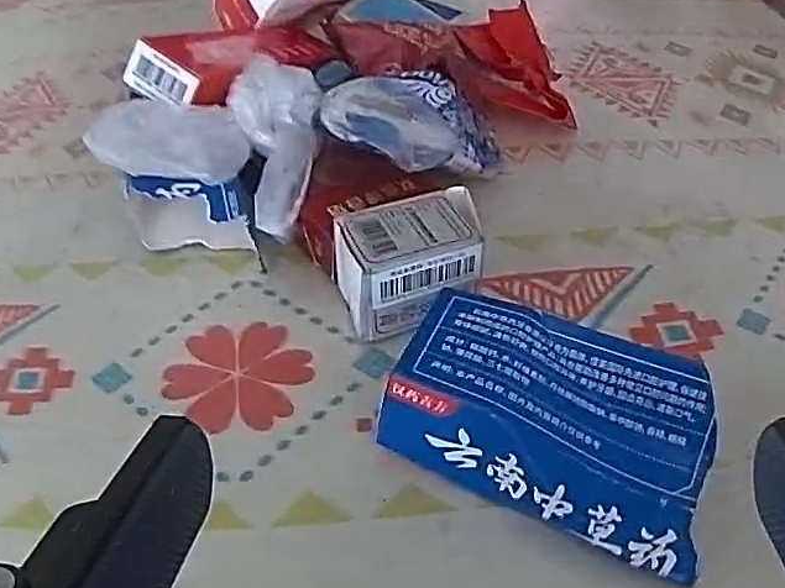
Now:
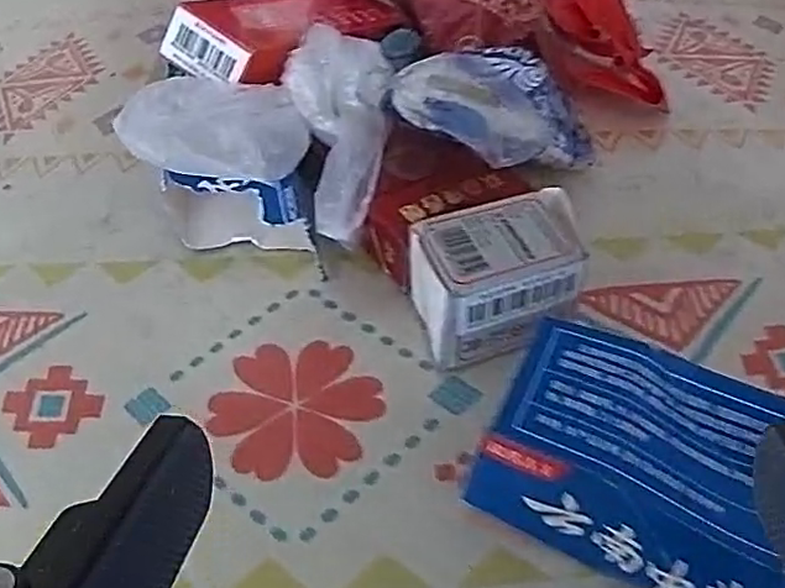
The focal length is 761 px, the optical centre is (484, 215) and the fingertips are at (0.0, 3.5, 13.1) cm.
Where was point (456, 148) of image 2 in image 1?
[377, 158]
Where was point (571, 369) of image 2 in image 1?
[464, 327]
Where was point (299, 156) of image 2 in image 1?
[241, 164]
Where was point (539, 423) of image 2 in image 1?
[434, 367]
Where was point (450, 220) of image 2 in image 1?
[367, 214]
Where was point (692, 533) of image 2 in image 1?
[571, 462]
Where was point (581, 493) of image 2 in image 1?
[472, 427]
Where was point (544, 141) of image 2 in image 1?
[452, 149]
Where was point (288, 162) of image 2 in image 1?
[231, 167]
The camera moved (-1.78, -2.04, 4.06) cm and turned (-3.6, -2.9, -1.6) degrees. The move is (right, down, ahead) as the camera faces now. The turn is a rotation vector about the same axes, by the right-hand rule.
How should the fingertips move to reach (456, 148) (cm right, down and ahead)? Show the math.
In image 1: (377, 158)
Lens distortion: small
Without the rotation = (377, 158) rotated by (3.6, 2.9, 1.6) degrees = (418, 108)
Shift in y = 108 − 148 = -40 px
Pixels from centre = 108 − 215 = -107 px
Depth = (focal length × move down − pixels from centre × move ahead) / shift = (761 × (-2.04) − (-107) × 4.06) / (-40) = (-1552.44 − (-434.42)) / (-40) = -1118.02 / (-40) = 28.0 cm
Right of the camera = (x − centre x) × depth / focal length = (456 − 484) × 28.0 / 761 = -1.0 cm
Down from the camera = (y − centre y) × depth / focal length = (148 − 215) × 28.0 / 761 = -2.5 cm
Offset = (right, down, depth) − fingertips = (-1.0, -2.5, 28.0) − (0.0, 3.5, 13.1) = (-1.0, -6.0, 14.9) cm
Is that point where the fingertips would close? no
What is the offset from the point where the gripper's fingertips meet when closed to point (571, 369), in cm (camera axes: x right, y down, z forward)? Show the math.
In image 1: (464, 327)
Lens distortion: small
Without the rotation = (464, 327) rotated by (3.6, 2.9, 1.6) degrees = (500, 278)
Shift in y = 278 − 369 = -91 px
Pixels from centre = 278 − 215 = 63 px
Depth = (focal length × move down − pixels from centre × move ahead) / shift = (761 × (-2.04) − 63 × 4.06) / (-91) = (-1552.44 − 255.78) / (-91) = -1808.22 / (-91) = 19.9 cm
Right of the camera = (x − centre x) × depth / focal length = (571 − 484) × 19.9 / 761 = 2.3 cm
Down from the camera = (y − centre y) × depth / focal length = (369 − 215) × 19.9 / 761 = 4.0 cm
Offset = (right, down, depth) − fingertips = (2.3, 4.0, 19.9) − (0.0, 3.5, 13.1) = (2.3, 0.5, 6.8) cm
Is that point where the fingertips would close? no
